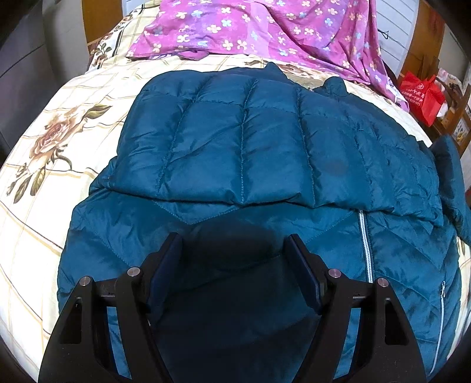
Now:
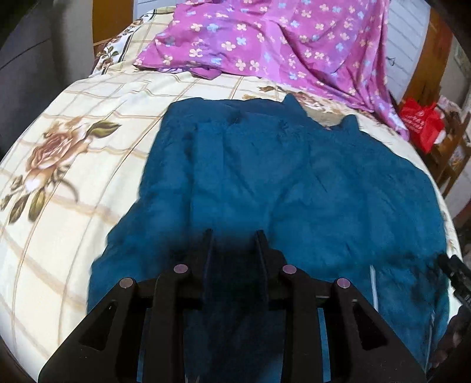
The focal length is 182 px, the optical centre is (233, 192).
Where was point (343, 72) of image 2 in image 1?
[335, 46]
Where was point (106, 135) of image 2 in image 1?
[99, 115]
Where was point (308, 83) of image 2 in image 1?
[299, 59]
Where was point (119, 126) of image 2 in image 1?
[110, 107]
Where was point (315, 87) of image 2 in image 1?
[307, 62]
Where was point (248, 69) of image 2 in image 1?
[235, 49]
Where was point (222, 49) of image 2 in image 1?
[207, 32]
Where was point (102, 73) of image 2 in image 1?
[97, 68]
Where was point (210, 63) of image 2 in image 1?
[197, 46]
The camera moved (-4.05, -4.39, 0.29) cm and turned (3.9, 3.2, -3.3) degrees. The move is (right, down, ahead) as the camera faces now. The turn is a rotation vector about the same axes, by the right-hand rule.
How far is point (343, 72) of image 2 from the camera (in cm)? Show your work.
Same point in image 1: (335, 46)
Lens distortion: too large to triangulate
Depth by eye: about 61.2 cm
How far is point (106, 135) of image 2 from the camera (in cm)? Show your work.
Same point in image 1: (99, 115)
Lens distortion: too large to triangulate
Depth by eye: about 23.3 cm
